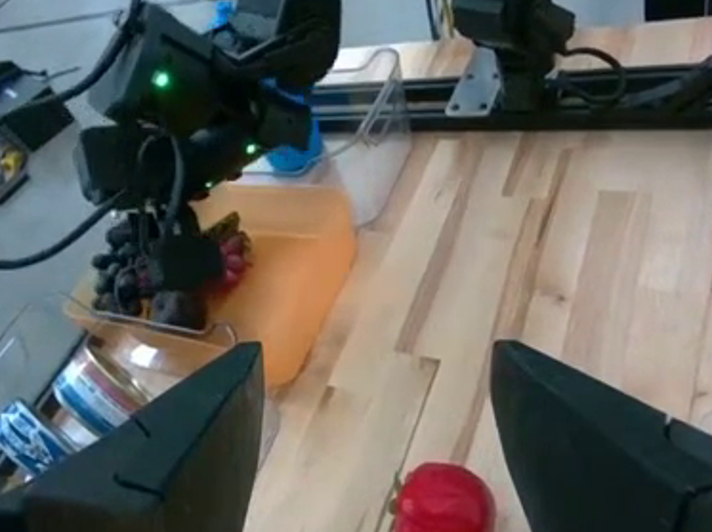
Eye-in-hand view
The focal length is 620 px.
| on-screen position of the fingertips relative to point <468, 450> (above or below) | above |
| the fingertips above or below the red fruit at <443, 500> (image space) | above |
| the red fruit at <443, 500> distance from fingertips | 29.6 cm |
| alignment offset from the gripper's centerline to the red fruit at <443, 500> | right 6.1 cm, then down 20.9 cm |
